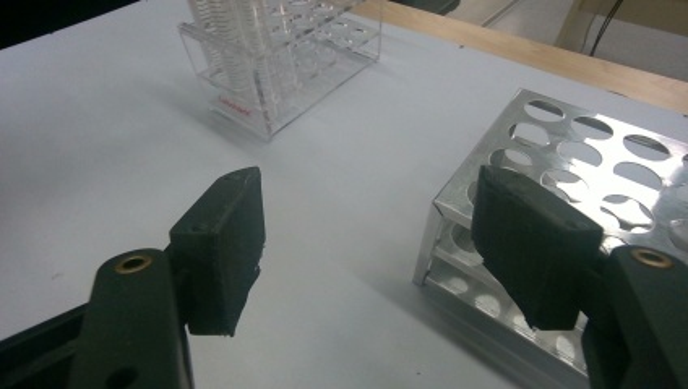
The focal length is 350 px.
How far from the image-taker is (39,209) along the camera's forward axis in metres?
0.241

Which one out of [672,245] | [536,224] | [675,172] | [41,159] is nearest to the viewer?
[536,224]

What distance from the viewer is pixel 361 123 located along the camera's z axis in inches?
11.54

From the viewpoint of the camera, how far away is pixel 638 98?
0.343 m

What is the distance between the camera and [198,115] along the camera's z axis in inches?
12.03

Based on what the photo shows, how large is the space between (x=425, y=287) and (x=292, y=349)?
79 mm

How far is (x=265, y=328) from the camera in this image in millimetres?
186

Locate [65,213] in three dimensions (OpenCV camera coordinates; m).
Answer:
(-0.189, 0.013, 0.238)

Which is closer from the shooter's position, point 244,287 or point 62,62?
point 244,287

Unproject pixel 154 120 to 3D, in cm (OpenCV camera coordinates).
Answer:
(-16.2, -6.3, 30.2)

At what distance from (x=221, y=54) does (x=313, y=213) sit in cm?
13.0

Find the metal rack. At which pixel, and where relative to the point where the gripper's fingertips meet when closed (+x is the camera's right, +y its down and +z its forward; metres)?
[568, 162], offset (0.091, -0.020, 0.043)

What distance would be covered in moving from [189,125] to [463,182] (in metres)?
0.239

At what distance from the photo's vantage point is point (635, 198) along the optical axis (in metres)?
0.142

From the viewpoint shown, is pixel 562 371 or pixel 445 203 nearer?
pixel 445 203

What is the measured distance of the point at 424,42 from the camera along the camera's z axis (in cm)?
37.8

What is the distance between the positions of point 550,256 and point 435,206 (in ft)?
0.250

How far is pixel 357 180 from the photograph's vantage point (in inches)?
9.93

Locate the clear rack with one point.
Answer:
(276, 65)
